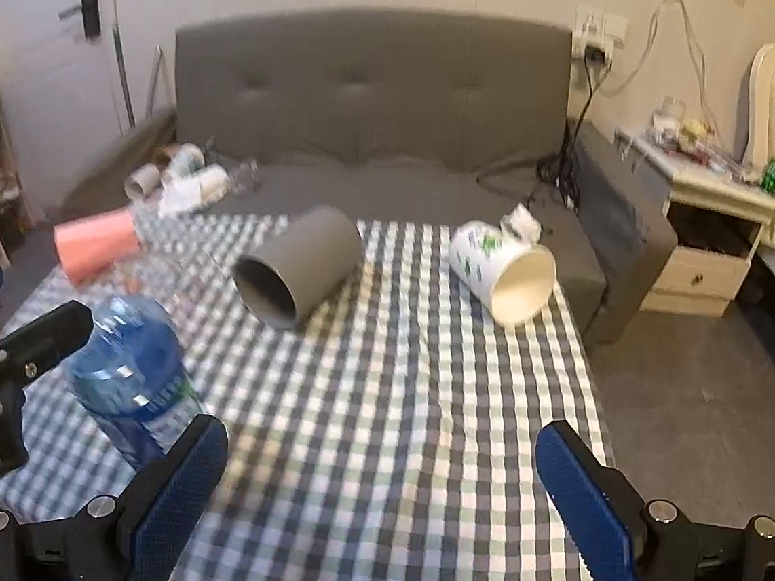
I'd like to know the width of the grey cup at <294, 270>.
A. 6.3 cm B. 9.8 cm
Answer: A
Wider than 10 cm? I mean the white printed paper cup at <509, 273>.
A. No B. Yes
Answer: A
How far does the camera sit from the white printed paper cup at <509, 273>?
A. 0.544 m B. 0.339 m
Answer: B
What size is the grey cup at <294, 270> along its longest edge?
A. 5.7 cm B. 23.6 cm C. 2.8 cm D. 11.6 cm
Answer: D
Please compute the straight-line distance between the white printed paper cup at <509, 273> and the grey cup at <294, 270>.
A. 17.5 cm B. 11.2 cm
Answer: A
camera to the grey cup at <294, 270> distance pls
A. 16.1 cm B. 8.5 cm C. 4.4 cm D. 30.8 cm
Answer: D
